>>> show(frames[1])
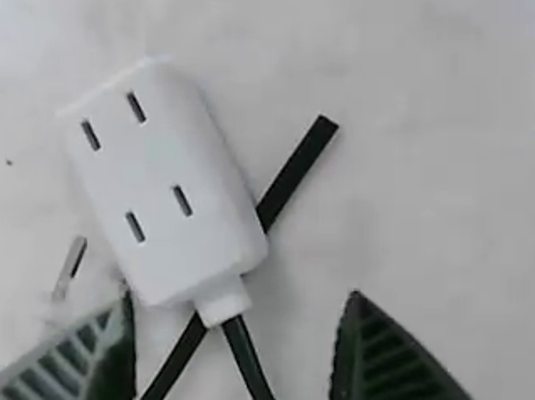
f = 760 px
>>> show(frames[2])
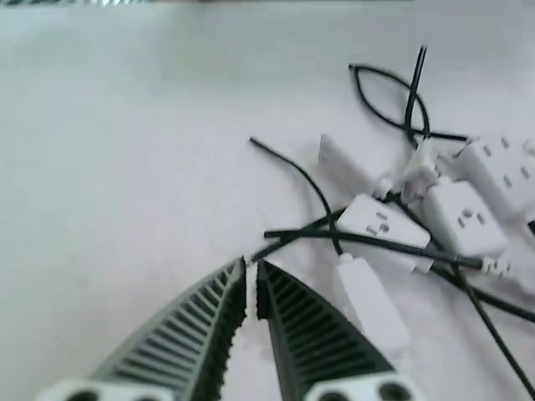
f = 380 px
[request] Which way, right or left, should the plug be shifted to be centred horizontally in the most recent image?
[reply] left
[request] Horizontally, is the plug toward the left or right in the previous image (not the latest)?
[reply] left
